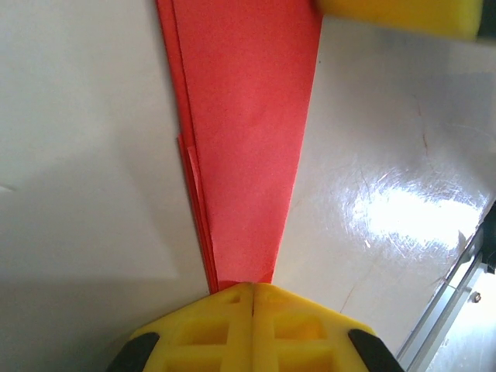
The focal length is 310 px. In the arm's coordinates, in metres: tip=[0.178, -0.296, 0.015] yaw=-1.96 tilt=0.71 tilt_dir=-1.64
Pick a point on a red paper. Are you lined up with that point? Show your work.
Red paper: at (242, 56)
Spot straight below the gripper: (249, 296)
Offset right in the image ≈ -0.003 m
Offset up in the image ≈ 0.069 m
Image right, in the arm's axes = (cos(yaw), sin(yaw)) = (cos(-1.96), sin(-1.96)) = (-0.379, -0.925)
Image up, in the arm's axes = (-sin(yaw), cos(yaw)) = (0.925, -0.379)
Move = offset right * image right + offset up * image up = -0.003 * (-0.379, -0.925) + 0.069 * (0.925, -0.379) = (0.065, -0.023) m
New position = tip + move = (0.178, -0.296) + (0.065, -0.023) = (0.243, -0.319) m
Distance to move = sqrt(0.065^2 + (-0.023)^2) = 0.069 m
Lined up (within 0.02 m)? 0.069 >= 0.02, so no
